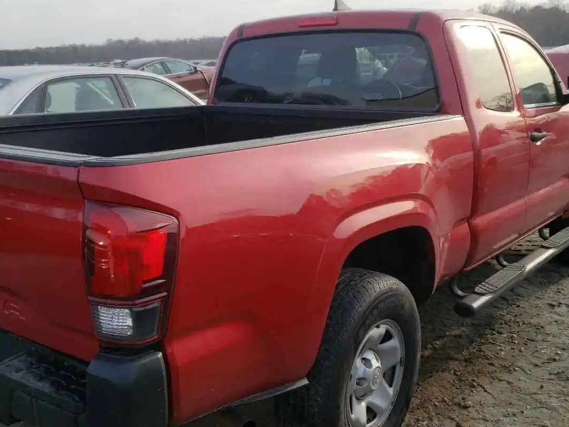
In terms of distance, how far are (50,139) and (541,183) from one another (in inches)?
123

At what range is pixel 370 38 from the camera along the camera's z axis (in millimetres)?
3822

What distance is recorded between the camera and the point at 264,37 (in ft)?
14.2

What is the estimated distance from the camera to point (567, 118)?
15.5ft

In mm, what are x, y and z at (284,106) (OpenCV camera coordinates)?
(-4, -665, 4076)

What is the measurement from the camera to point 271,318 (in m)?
2.27

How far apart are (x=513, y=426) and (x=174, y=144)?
105 inches

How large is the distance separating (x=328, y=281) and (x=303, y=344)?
25 cm

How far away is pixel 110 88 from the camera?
240 inches

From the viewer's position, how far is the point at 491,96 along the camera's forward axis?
12.5 feet

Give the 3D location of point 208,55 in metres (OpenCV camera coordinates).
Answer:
(-7.01, -14.50, 59.81)

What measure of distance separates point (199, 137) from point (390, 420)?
240cm

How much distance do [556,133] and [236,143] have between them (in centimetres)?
303

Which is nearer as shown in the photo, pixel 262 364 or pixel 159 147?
pixel 262 364

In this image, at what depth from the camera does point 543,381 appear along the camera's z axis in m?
3.73

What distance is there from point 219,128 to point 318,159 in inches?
84.4

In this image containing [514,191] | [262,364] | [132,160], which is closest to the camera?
[132,160]

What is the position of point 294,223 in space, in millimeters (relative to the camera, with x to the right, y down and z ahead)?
(33, 36, 2299)

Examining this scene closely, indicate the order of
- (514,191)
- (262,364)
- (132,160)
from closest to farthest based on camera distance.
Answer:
(132,160) < (262,364) < (514,191)

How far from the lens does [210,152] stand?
2109mm

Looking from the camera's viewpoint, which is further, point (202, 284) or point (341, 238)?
point (341, 238)

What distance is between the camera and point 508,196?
3.95 m
